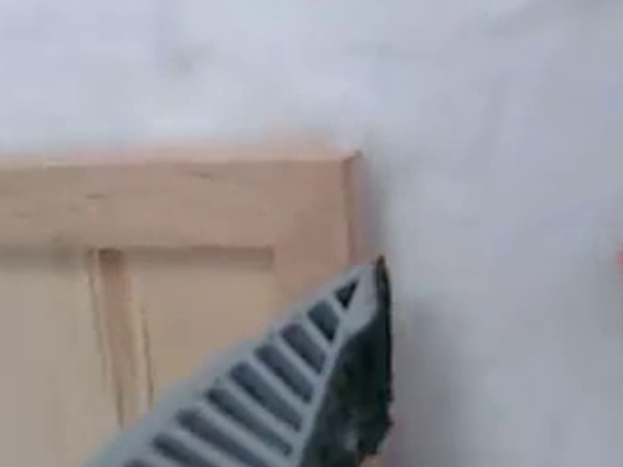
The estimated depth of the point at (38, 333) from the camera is 5.7 inches.
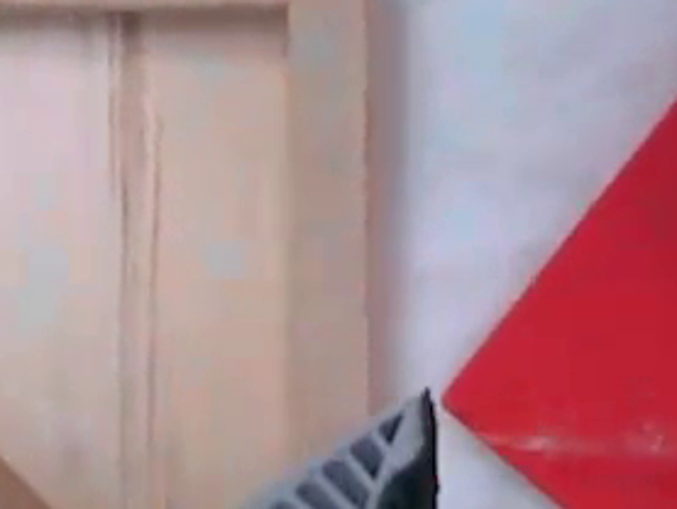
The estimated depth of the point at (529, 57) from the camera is 5.0 inches.
